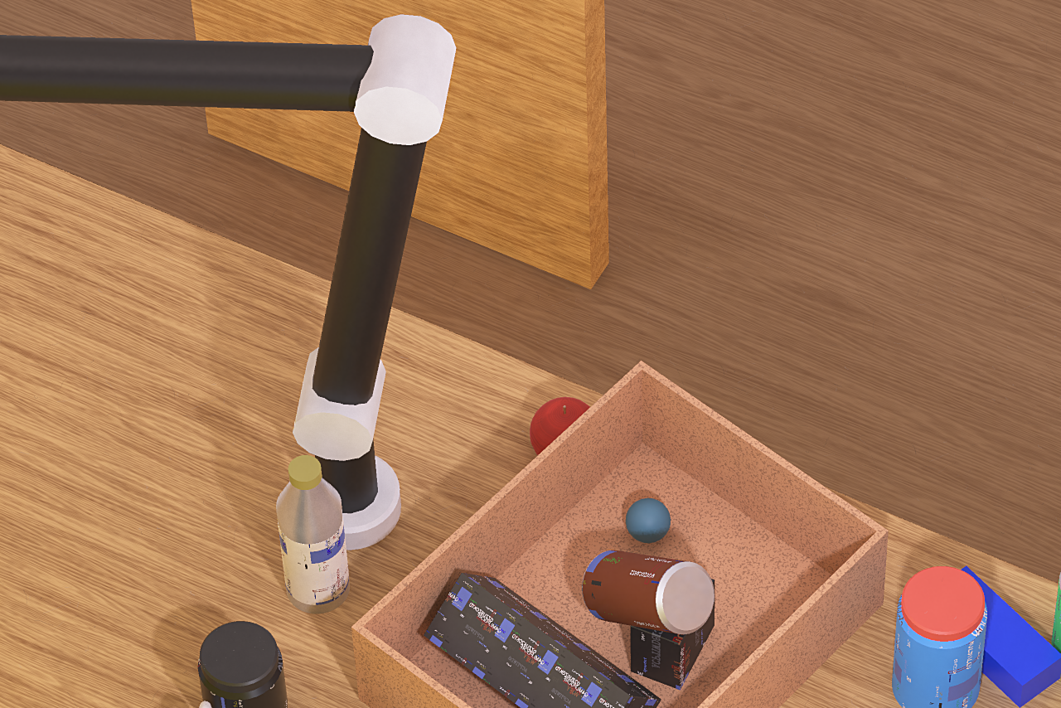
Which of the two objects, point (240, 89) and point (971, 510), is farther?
point (971, 510)

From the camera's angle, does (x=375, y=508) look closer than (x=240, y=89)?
No

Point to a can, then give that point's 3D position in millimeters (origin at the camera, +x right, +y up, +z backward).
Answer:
[648,592], at (106, -215, -3933)

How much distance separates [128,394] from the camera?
4.27m

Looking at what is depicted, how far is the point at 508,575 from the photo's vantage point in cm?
412.6

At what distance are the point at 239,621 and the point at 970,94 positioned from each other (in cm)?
195.3

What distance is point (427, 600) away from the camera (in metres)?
4.03

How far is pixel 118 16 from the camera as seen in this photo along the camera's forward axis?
577.8cm

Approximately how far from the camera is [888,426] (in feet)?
17.52

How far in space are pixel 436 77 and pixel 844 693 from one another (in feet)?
2.53

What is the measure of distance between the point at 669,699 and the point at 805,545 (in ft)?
0.68

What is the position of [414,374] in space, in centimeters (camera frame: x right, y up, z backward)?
(-11.3, -2.0, -427.7)

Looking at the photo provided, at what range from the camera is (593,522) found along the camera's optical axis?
163.81 inches

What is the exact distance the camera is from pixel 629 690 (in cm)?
394.6

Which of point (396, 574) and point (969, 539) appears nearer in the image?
point (396, 574)

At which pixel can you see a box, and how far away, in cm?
(527,651), 397.4 cm

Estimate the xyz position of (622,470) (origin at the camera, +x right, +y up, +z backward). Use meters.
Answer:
(0.088, -0.112, -4.197)

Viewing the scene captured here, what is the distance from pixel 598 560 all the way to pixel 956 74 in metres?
1.82

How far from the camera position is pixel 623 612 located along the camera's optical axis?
397.2 cm
